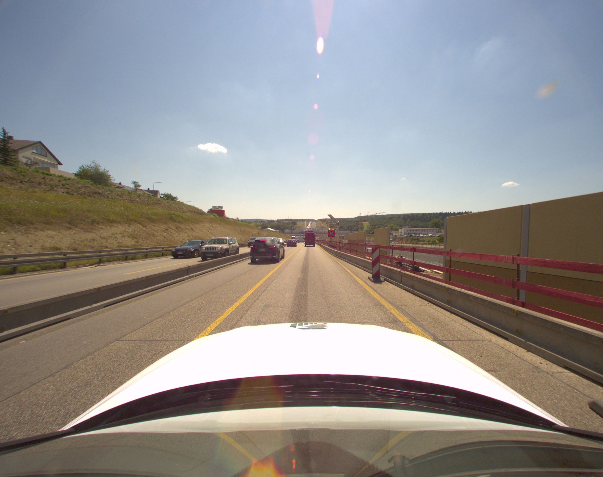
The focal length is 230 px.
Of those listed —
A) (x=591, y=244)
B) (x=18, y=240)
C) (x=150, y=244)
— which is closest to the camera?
(x=591, y=244)

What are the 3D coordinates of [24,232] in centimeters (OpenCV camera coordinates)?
(-1865, -28, 1495)

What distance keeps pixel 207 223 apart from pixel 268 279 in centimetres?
4982

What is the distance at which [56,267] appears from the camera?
11726mm

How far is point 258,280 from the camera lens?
8.20 meters

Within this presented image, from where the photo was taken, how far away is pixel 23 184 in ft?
95.0

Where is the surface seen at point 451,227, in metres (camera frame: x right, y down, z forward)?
(8.36, -0.55, 12.92)

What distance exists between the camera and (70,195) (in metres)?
33.6

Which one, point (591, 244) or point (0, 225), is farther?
point (0, 225)

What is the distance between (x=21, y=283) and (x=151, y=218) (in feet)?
87.1

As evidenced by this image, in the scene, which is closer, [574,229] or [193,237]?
[574,229]

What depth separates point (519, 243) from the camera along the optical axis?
8.75m

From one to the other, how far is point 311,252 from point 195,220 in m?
33.2

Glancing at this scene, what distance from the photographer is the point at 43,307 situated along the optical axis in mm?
4008

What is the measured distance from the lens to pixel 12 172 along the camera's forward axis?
29.3 metres

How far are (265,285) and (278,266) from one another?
4825 millimetres

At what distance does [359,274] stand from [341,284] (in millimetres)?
1904

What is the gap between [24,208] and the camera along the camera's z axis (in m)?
16.8

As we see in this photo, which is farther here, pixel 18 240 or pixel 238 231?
pixel 238 231

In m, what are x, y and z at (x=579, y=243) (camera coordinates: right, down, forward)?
(8.22, 0.19, 6.78)

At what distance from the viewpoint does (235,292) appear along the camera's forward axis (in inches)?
255

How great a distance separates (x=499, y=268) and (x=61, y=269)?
20.7m

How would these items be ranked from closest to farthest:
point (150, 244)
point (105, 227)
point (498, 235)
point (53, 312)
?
point (53, 312), point (498, 235), point (105, 227), point (150, 244)
